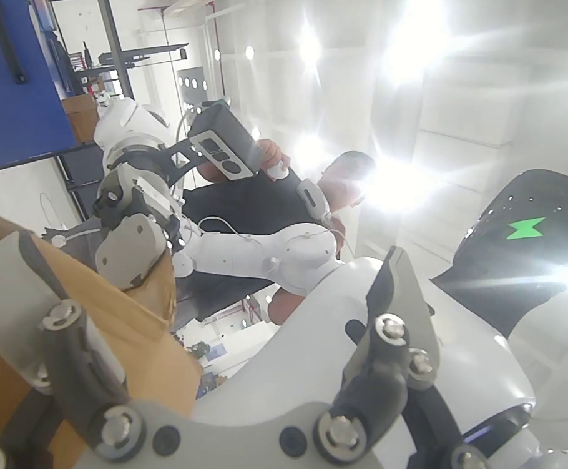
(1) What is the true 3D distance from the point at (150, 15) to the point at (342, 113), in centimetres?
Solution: 508.8cm.
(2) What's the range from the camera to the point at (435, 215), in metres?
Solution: 5.441m.
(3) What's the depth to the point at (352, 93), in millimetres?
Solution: 5783mm.
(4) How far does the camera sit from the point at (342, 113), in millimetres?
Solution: 6025mm.
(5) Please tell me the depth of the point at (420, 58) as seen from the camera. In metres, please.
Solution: 4.932m.
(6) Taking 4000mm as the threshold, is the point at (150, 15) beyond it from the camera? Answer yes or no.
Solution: Yes.
